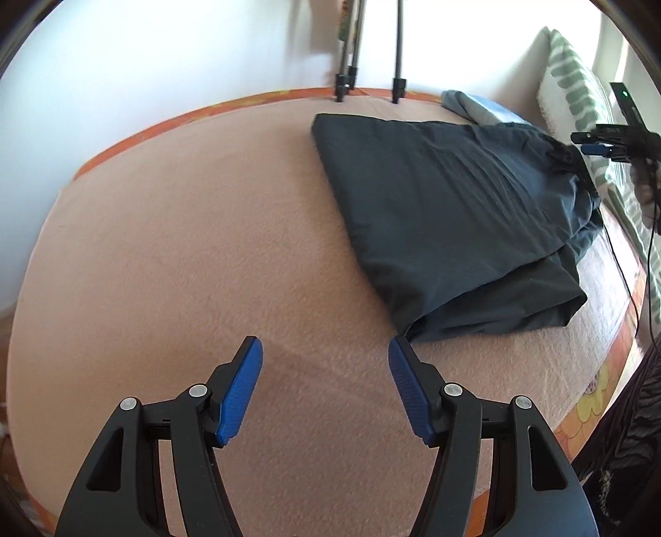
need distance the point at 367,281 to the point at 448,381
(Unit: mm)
79 millimeters.
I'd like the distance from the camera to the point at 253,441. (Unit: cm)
10.4 centimeters.
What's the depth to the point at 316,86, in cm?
40.0 centimeters.
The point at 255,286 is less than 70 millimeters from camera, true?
No.
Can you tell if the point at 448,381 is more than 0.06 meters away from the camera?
Yes.
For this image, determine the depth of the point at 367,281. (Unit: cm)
15.9 centimeters.
